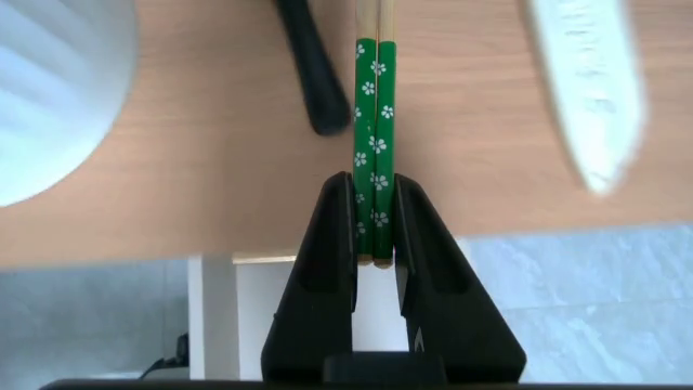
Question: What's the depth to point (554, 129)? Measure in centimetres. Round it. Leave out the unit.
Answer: 18

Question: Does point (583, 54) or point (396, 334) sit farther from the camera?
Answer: point (396, 334)

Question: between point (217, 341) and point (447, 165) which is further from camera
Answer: point (217, 341)

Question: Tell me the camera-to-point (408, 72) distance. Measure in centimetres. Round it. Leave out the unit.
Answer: 19

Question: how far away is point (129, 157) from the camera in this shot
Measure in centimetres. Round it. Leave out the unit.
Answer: 18

